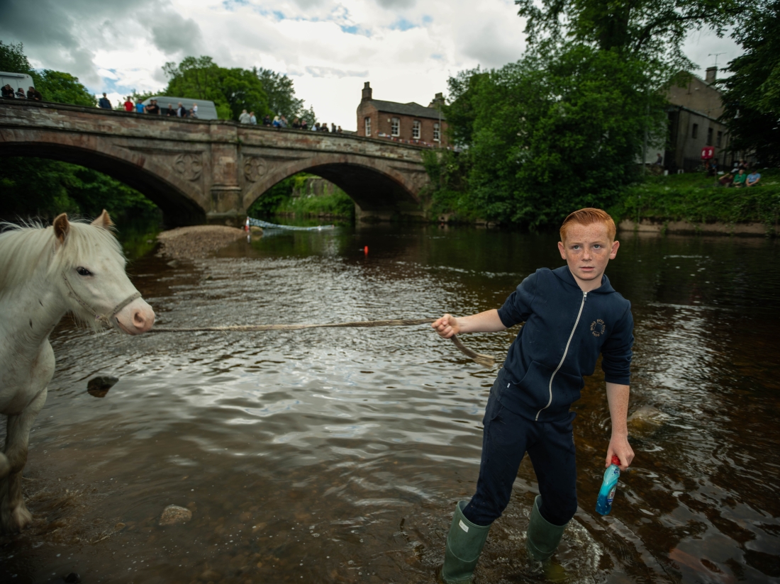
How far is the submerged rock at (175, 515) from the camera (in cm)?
299.4
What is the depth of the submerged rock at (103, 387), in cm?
508.6
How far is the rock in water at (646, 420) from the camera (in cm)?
420.7
